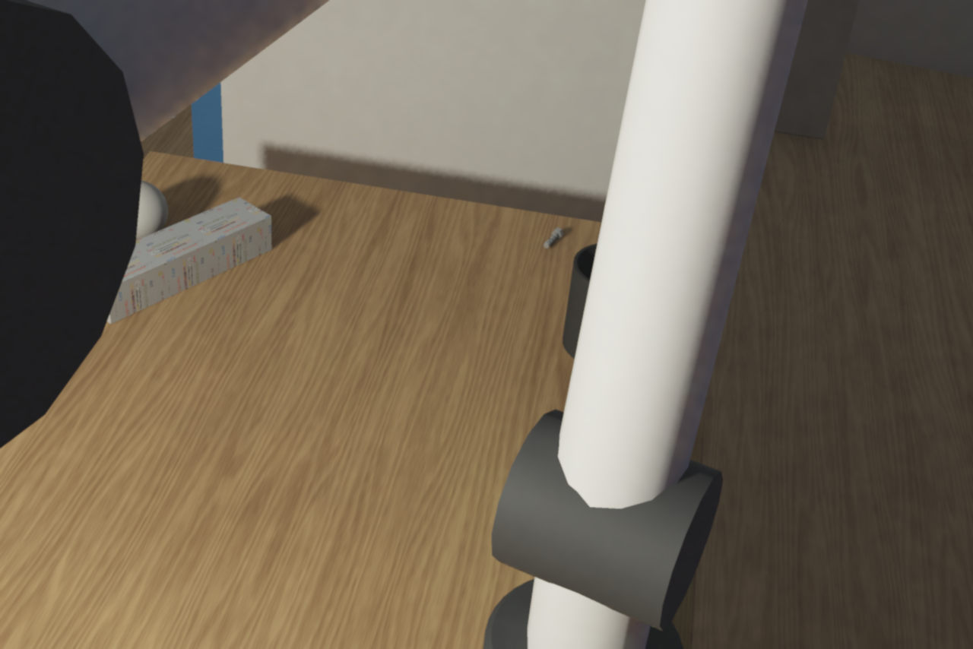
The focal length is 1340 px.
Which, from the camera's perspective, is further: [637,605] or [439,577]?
[439,577]

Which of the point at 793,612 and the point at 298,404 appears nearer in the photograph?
the point at 298,404

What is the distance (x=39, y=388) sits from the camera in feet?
0.961

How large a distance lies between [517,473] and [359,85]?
93.7cm

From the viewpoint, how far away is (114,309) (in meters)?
1.154

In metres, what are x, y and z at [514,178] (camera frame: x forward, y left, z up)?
(1.651, -0.034, 0.179)

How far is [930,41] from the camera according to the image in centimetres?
328.9

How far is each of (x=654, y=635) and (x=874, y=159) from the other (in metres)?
2.220

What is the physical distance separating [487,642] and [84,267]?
61.3cm

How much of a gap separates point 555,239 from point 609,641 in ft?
1.913

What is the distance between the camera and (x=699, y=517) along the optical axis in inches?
30.22

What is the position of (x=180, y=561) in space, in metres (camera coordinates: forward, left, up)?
(0.940, 0.214, -0.166)

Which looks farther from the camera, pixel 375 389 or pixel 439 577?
pixel 375 389

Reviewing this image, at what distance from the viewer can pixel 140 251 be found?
3.891 feet

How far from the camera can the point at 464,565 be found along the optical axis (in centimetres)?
96.0

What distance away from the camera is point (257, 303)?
47.33 inches

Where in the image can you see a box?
[191,254]

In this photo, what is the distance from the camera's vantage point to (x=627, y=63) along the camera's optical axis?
1542 mm
